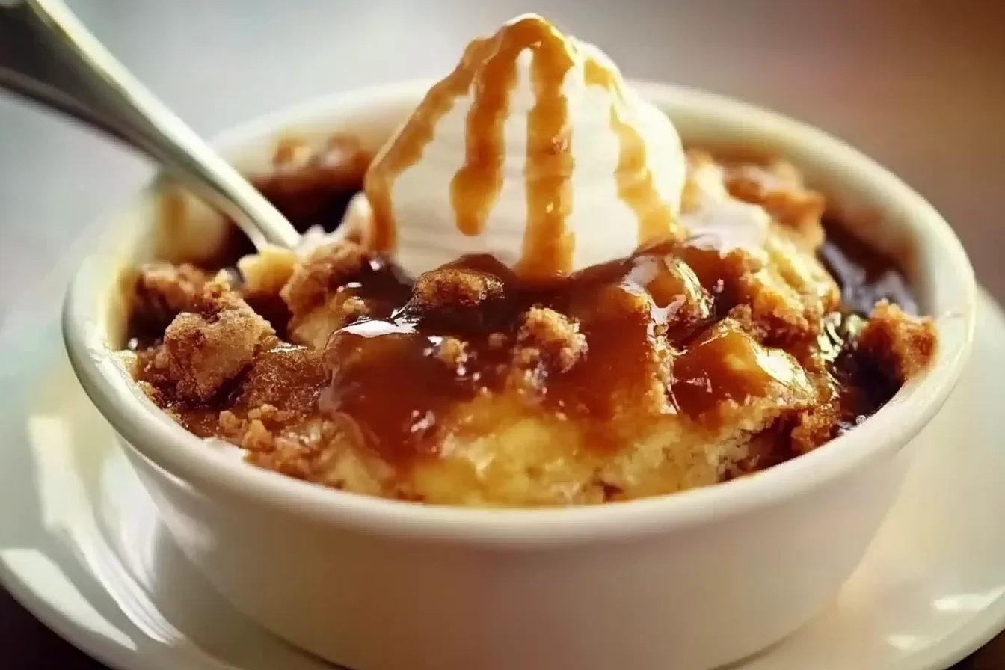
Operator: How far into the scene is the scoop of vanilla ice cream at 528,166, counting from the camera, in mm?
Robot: 279mm from the camera.
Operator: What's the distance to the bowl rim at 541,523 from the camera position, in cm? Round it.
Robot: 23cm, roughly.
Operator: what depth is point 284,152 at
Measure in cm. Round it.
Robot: I'd estimate 34cm.
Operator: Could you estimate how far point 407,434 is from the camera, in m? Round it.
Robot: That's 0.25m.
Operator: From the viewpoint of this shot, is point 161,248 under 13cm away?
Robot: nope
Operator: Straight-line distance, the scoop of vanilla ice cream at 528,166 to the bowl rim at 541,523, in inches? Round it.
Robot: Somewhere around 3in.
